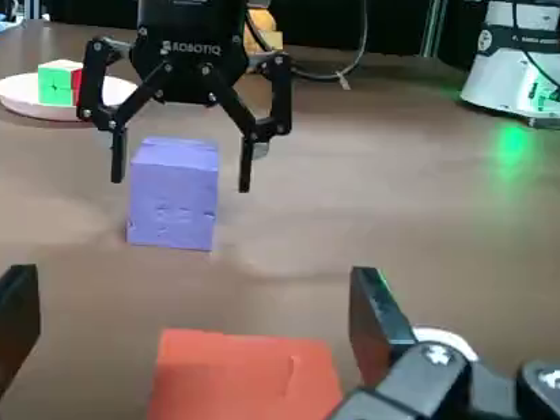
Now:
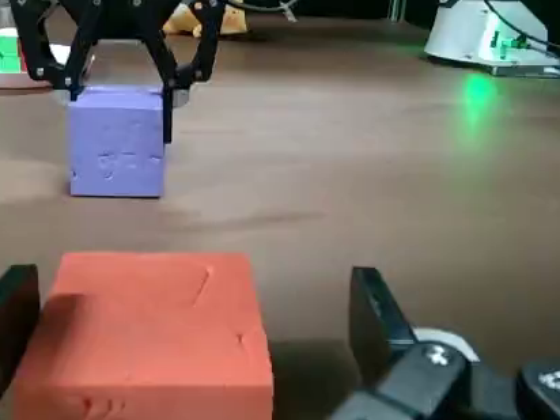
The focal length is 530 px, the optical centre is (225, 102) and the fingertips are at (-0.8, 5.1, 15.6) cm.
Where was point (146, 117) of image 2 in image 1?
[202, 177]
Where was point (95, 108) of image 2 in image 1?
[155, 164]
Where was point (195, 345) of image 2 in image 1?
out of view
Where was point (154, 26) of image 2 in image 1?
[223, 90]
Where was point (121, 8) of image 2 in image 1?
[193, 73]
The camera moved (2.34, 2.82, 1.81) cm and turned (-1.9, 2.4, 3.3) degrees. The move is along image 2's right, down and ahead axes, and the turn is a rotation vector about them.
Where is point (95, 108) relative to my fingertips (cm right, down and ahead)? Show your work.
Same point in image 1: (155, 164)
Lens distortion: small
Corrected for the turn = (155, 164) rotated by (1.9, -2.4, -3.3) degrees = (136, 151)
Disparity in y = 151 - 108 = 43 px
Pixels from centre = 151 - 102 = 49 px
Depth = (focal length * move down - pixels from centre * move ahead) / disparity = (530 * 2.82 - 49 * 1.81) / 43 = (1494.6 - 88.69) / 43 = 1405.91 / 43 = 32.7 cm
Right of the camera = (x - centre x) * depth / focal length = (95 - 225) * 32.7 / 530 = -8.0 cm
Down from the camera = (y - centre y) * depth / focal length = (108 - 102) * 32.7 / 530 = 0.4 cm
Offset = (right, down, depth) - fingertips = (-8.0, 0.4, 32.7) - (-0.8, 5.1, 15.6) = (-7.2, -4.7, 17.1) cm
Would closing now pinch that exact spot? no
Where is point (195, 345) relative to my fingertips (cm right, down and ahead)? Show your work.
Same point in image 1: out of view, so can't triangulate
Depth: about 13.8 cm
Right of the camera = (x - centre x) * depth / focal length = (195 - 225) * 13.8 / 530 = -0.8 cm
Down from the camera = (y - centre y) * depth / focal length = (345 - 102) * 13.8 / 530 = 6.3 cm
Offset = (right, down, depth) - fingertips = (-0.8, 6.3, 13.8) - (-0.8, 5.1, 15.6) = (0.0, 1.2, -1.8) cm
Would closing now pinch that exact spot? maybe
